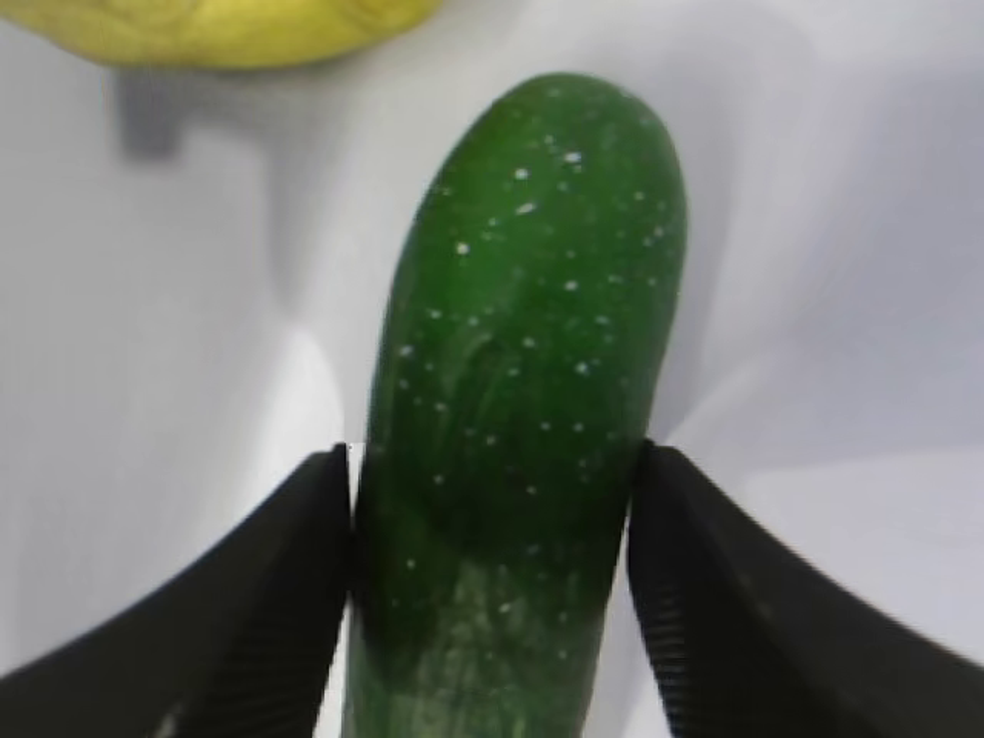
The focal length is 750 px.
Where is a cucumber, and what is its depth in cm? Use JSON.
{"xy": [538, 283], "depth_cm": 9.8}
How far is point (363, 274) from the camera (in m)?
0.14
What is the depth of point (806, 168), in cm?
13.3
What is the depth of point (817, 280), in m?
0.14
